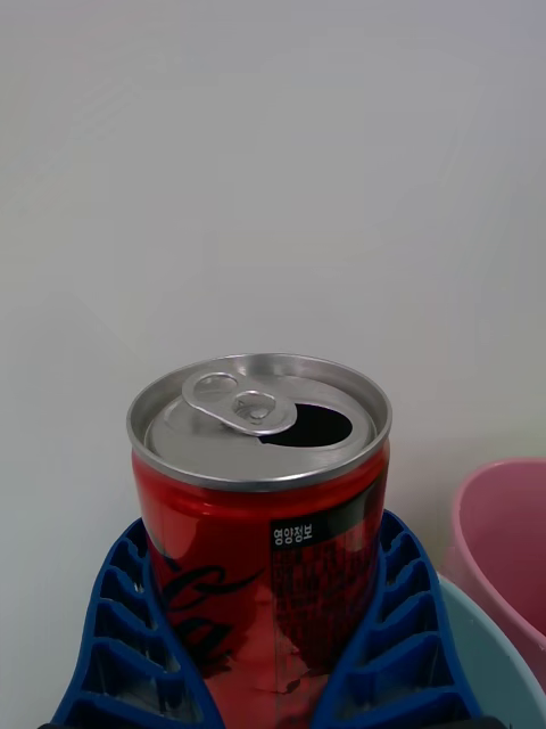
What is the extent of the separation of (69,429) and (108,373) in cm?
4.2

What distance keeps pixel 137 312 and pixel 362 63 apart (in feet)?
0.616

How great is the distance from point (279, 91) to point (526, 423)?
30.7 cm

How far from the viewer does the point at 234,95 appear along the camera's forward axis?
0.239 meters

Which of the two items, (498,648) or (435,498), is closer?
(498,648)

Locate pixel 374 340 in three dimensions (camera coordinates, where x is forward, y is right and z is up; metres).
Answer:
(0.304, 0.070, 0.018)

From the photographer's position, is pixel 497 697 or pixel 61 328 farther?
pixel 61 328

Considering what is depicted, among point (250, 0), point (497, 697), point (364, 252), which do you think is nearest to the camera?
point (497, 697)

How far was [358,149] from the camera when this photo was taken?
25.9 cm

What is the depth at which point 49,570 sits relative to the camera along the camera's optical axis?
0.286 metres

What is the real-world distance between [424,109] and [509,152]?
6.8 cm

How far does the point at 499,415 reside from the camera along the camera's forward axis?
1.164ft

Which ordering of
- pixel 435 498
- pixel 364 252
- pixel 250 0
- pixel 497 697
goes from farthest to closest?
pixel 435 498 → pixel 364 252 → pixel 250 0 → pixel 497 697

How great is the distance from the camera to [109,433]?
10.77 inches

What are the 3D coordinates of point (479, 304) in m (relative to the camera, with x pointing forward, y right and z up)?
(0.320, 0.150, 0.045)

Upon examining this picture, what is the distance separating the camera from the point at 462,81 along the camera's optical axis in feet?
0.863

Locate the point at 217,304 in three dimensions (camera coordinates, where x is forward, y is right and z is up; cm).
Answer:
(26.7, -3.2, 3.7)

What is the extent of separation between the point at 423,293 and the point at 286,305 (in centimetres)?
9.9

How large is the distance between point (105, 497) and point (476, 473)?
0.232 m

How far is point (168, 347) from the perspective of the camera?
0.268 m

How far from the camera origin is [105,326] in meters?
0.256

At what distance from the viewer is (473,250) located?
0.996ft

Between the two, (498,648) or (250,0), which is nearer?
(498,648)
